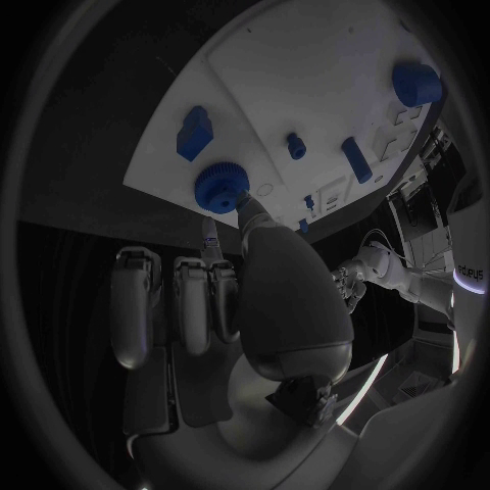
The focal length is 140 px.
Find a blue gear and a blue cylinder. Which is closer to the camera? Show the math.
Blue gear: at (216, 189), depth ≈ 13.0 cm
Blue cylinder: at (351, 150), depth ≈ 9.9 cm
Compare the depths: 9.9 < 13.0
Answer: blue cylinder
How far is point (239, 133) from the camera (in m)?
0.098
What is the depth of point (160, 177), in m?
0.112
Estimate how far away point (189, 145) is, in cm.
7.0
